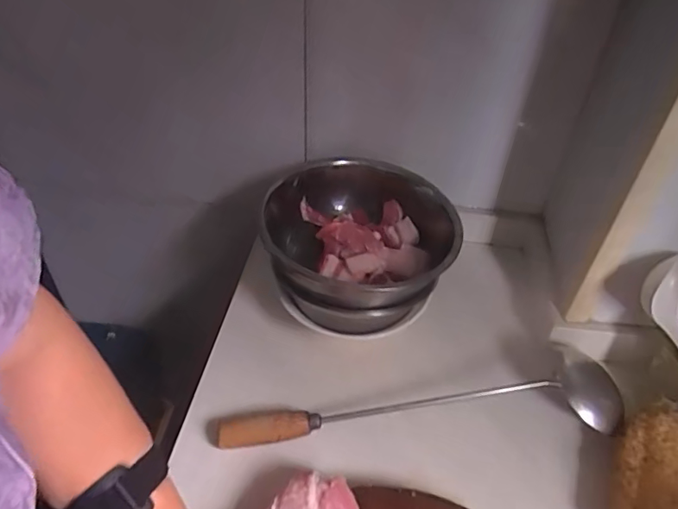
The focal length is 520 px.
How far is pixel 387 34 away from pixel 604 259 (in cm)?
58.0

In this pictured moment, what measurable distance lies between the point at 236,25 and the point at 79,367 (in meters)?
0.454

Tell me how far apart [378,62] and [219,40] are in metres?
0.427

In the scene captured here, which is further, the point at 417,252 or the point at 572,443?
the point at 417,252

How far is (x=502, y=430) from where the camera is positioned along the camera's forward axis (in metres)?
0.529

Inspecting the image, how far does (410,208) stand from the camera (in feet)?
2.141

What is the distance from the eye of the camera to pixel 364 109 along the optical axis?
1.158 metres

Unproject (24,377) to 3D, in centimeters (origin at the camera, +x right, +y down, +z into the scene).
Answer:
(-18.8, 7.3, 32.2)

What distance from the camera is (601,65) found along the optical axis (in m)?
0.767

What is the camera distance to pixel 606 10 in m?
0.709

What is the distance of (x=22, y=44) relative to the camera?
64.3 cm

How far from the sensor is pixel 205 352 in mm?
837

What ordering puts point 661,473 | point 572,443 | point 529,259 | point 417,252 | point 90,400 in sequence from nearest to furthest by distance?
point 90,400 → point 661,473 → point 572,443 → point 417,252 → point 529,259

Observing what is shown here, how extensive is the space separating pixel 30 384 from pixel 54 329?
35 millimetres

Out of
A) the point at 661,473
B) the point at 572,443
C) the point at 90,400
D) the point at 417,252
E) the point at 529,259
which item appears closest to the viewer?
the point at 90,400

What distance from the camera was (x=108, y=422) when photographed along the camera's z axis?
344mm

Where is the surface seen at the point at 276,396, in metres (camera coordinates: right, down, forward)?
(-0.064, 0.148, 0.551)

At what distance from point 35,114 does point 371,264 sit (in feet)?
1.616

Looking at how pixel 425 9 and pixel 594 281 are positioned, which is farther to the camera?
pixel 425 9

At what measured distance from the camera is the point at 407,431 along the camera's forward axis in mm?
531

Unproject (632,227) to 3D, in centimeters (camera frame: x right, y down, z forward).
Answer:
(30.1, -2.8, 51.8)

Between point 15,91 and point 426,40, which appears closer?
point 15,91

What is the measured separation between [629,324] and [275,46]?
0.536 meters
